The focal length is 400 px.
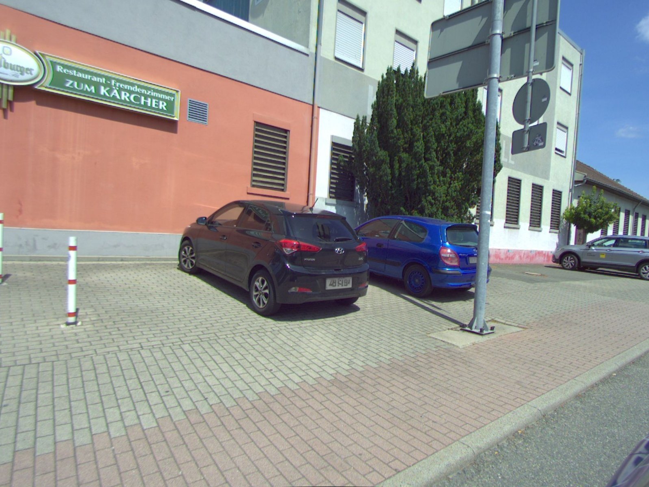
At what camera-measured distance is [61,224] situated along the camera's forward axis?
24.0 feet

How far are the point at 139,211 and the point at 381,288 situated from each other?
5.04 metres

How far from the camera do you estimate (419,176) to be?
959cm

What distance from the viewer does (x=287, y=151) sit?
10170 millimetres

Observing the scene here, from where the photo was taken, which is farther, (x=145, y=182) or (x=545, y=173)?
(x=545, y=173)

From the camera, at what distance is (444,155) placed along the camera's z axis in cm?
1034

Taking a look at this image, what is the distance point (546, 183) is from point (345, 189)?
43.7 ft

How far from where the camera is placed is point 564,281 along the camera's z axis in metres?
11.3

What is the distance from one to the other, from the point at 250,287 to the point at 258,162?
4820mm

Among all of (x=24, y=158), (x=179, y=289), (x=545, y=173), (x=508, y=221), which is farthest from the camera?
(x=545, y=173)

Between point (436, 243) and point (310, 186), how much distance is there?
4347 millimetres

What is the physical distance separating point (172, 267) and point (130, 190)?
1.76 metres

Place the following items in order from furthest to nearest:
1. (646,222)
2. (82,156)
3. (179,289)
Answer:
(646,222) → (82,156) → (179,289)

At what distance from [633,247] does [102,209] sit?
18.3 metres

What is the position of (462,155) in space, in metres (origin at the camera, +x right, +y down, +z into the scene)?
(3.44, -2.10, 9.94)

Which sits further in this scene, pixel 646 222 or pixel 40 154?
pixel 646 222

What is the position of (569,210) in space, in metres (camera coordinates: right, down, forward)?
(12.92, -1.67, 20.98)

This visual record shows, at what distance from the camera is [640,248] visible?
15.5m

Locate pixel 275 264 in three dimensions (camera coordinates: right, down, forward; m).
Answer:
(-0.64, 0.26, 5.26)

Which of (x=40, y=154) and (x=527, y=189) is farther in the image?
(x=527, y=189)

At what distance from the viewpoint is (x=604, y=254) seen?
16401mm

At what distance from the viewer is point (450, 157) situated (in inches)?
388

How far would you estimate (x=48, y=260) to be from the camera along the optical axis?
695 cm
